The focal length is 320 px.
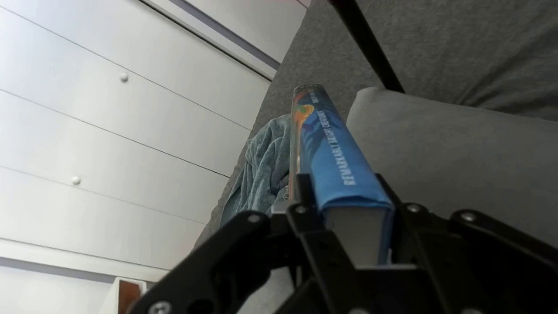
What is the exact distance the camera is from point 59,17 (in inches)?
68.53

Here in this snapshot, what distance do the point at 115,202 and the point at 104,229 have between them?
20.1cm

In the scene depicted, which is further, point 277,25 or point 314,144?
point 277,25

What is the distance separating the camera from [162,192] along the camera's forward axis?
7.420 ft

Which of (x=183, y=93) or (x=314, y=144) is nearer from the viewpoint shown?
(x=314, y=144)

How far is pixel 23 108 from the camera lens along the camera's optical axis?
5.844 ft

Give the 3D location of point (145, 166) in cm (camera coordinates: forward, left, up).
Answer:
(216.1, 91.5, -5.0)

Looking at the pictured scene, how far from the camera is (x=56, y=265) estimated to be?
207.1 cm

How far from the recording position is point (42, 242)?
200.7 cm

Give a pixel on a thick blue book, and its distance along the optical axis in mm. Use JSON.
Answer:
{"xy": [337, 152], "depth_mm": 165}

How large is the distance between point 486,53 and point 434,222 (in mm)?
574

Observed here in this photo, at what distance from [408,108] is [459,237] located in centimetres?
33.2

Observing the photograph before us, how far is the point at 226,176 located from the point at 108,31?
120.3cm

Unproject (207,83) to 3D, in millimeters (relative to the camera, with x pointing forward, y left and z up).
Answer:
(2191, 504, 514)

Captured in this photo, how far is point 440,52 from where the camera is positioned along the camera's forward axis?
639 millimetres

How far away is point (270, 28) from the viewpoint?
224.3cm

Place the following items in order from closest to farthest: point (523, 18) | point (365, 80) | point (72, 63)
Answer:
point (523, 18) → point (365, 80) → point (72, 63)

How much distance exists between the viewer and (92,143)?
1983mm
